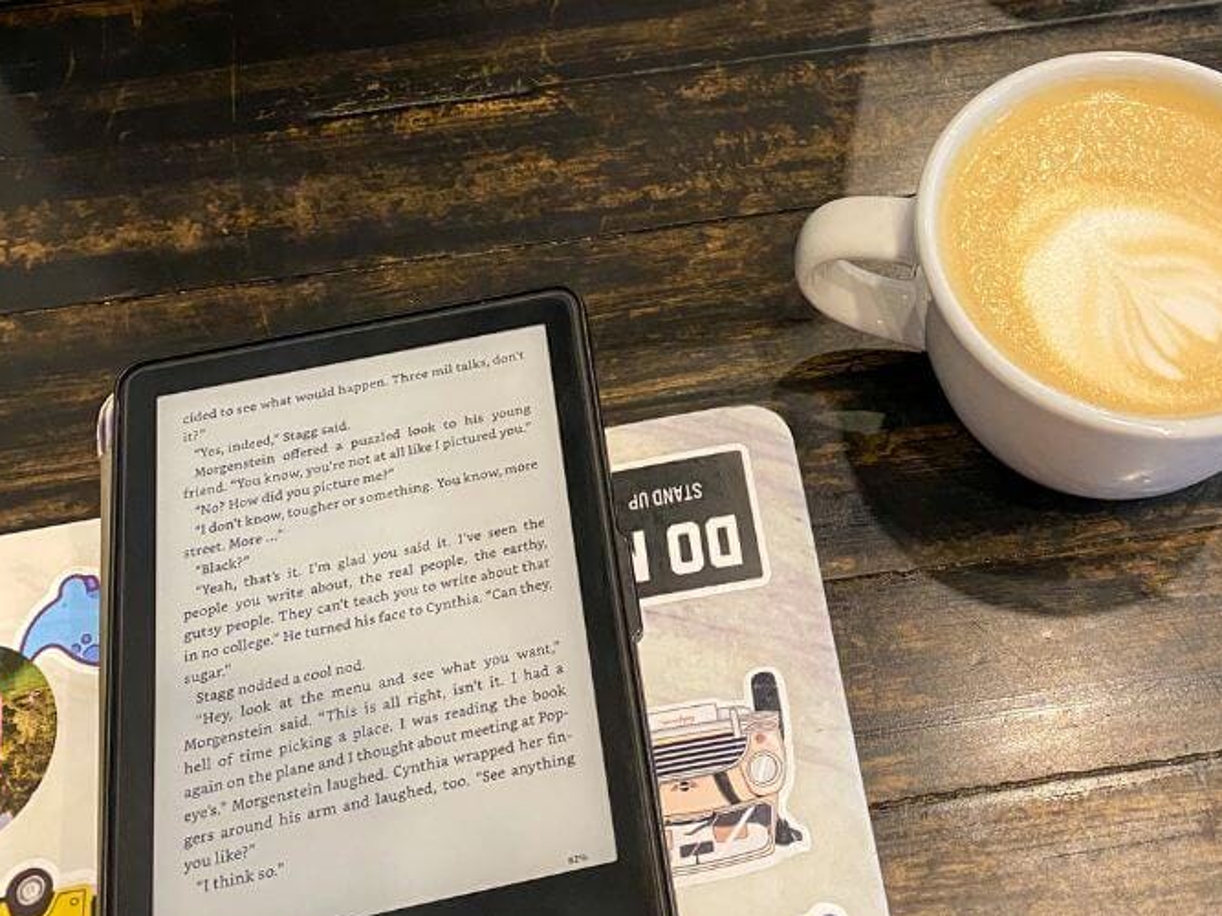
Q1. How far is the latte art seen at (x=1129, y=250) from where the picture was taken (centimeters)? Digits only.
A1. 41.8

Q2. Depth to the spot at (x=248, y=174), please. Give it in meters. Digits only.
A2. 0.503

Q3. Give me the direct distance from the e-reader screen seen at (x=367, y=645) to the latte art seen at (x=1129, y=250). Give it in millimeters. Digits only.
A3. 206

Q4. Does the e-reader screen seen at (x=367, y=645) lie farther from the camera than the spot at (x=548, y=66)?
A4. Nope

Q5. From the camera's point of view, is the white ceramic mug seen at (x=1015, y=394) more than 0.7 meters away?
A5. Nope

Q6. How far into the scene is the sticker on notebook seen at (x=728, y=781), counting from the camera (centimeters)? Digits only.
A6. 42.5

